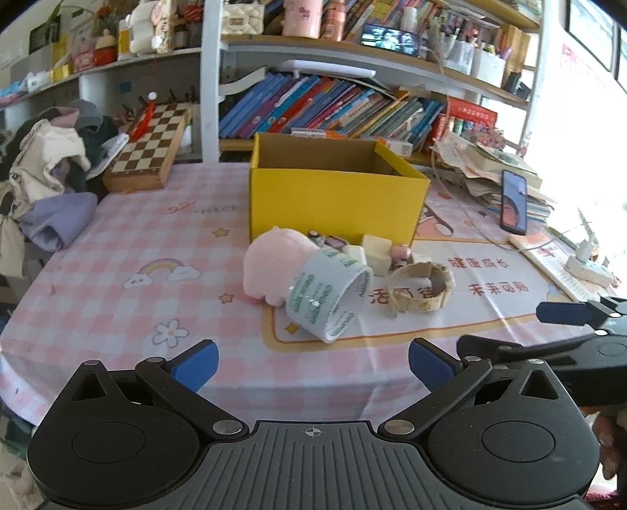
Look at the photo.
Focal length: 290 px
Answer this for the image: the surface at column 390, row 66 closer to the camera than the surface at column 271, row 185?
No.
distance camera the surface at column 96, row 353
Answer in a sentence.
The depth is 23.3 centimetres.
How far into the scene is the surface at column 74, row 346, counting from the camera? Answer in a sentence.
It's about 23.1 centimetres away.
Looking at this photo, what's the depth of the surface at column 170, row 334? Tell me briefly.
Approximately 27.1 centimetres.
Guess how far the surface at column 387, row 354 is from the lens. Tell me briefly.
Maybe 28.2 centimetres.
